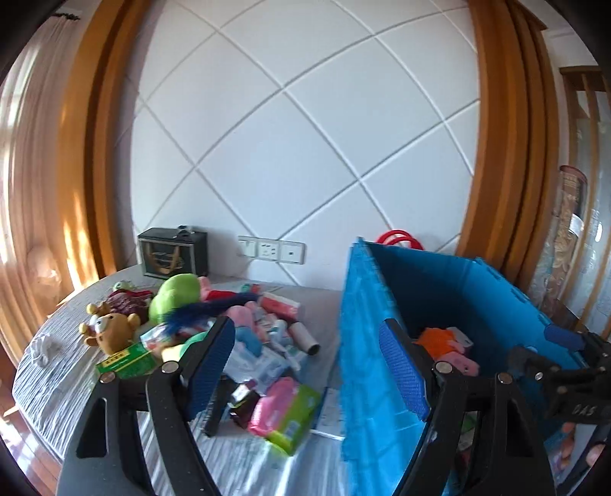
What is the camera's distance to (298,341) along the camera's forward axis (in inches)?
23.32

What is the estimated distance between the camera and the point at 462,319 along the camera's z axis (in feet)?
1.88

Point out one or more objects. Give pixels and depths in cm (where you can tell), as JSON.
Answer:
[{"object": "black box", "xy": [171, 252], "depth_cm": 76.5}, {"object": "grey-clothed table", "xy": [57, 381]}, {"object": "green plush", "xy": [175, 293], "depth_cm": 48.1}, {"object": "red handle", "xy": [399, 236], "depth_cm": 75.7}, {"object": "blue bin", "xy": [367, 324], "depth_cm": 35.5}, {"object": "green box", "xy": [126, 358], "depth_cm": 39.2}]

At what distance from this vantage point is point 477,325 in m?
0.50

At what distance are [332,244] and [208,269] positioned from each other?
511 mm

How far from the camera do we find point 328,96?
0.65 meters

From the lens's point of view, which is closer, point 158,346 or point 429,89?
point 158,346

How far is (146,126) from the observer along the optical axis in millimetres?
689

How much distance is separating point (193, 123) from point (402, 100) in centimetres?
75.6

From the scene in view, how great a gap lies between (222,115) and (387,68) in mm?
608

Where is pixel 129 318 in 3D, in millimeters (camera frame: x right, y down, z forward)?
(-453, 161, 472)

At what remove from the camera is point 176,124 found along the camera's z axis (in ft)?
2.28

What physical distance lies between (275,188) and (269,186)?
0.03 metres

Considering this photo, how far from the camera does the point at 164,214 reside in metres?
0.84

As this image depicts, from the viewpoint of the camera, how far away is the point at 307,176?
0.77m

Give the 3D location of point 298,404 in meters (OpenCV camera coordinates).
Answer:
(-0.010, 0.287, 0.390)

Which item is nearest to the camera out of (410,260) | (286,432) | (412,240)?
(286,432)
